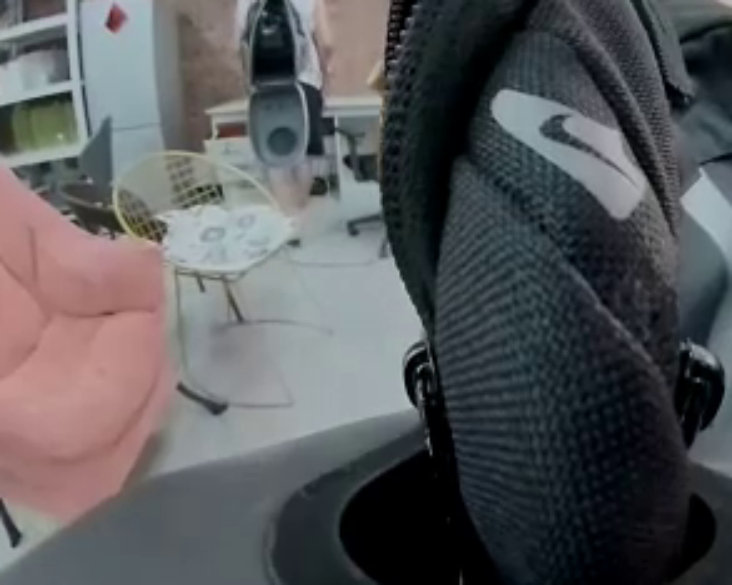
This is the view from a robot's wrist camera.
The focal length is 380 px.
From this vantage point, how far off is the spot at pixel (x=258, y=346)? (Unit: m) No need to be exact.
around 1.59 m
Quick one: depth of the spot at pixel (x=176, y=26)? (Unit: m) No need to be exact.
around 2.45 m
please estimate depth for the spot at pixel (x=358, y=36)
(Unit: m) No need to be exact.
around 2.59 m
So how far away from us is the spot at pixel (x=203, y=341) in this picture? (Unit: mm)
around 1639 mm
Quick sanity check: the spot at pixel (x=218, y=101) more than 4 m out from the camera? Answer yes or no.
no
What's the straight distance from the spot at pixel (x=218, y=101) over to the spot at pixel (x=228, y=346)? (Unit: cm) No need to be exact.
around 210 cm
